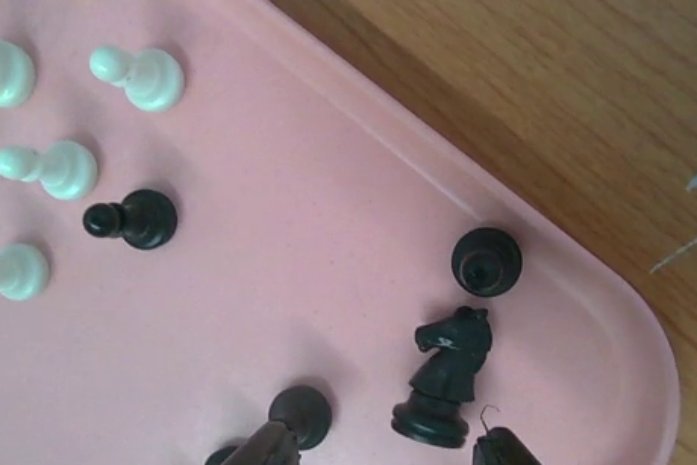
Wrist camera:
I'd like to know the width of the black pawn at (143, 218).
approx. 0.5 inches
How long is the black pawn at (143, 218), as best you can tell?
approx. 0.9 inches
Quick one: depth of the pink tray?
approx. 5.7 inches
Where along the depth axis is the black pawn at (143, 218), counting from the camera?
approx. 5.8 inches
